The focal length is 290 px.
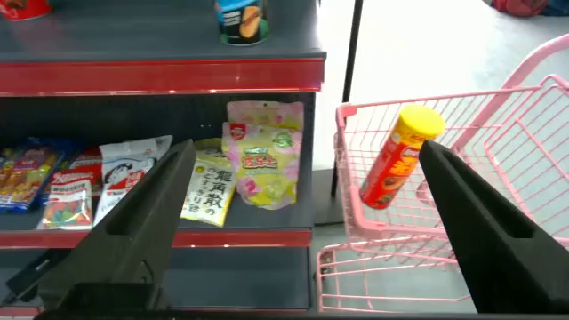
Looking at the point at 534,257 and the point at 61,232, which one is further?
the point at 61,232

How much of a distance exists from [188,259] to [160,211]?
1.020 m

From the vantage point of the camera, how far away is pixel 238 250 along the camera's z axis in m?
1.022

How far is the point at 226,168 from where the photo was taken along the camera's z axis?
2.470 feet

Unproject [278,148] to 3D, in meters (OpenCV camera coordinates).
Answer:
(-0.008, -0.026, 0.597)

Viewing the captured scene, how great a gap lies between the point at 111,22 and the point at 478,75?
2.392m

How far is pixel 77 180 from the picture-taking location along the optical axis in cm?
71.4

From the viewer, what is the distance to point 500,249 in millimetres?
73

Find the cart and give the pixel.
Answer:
(356, 213)

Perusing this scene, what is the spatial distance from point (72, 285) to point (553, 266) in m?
0.105

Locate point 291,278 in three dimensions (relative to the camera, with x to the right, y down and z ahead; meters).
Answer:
(0.027, 0.387, 0.962)

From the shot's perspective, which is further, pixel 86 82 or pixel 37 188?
pixel 37 188

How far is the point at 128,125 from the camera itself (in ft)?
2.671

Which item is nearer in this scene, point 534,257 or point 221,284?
point 534,257

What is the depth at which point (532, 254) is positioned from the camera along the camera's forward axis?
68mm

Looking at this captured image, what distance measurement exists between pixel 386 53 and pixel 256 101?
1.984 meters

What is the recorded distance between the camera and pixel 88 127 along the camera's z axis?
0.818 metres

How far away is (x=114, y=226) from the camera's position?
0.078m
